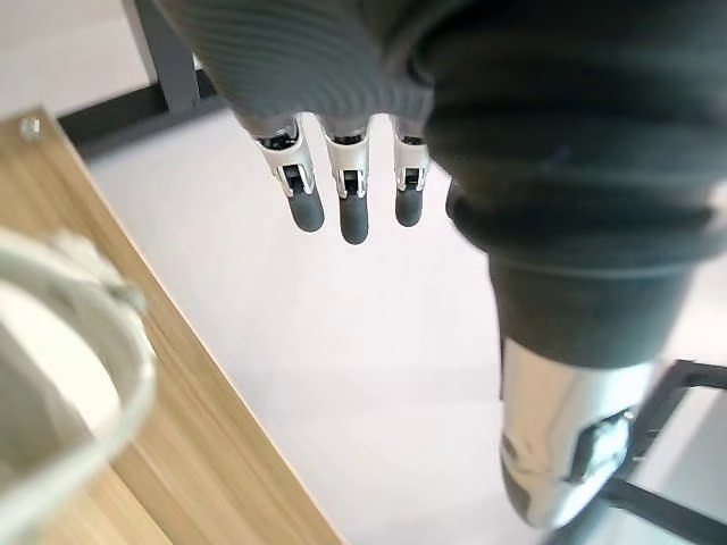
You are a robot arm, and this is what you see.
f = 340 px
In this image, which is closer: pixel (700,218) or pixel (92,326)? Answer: pixel (700,218)
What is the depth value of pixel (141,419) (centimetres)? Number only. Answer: 17.5
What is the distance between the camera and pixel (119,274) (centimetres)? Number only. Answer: 17.8
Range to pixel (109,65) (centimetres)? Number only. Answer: 21.2
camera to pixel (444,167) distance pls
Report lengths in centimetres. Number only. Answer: 6.3
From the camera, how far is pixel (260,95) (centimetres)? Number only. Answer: 7.7
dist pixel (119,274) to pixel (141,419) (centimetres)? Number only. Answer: 7.7
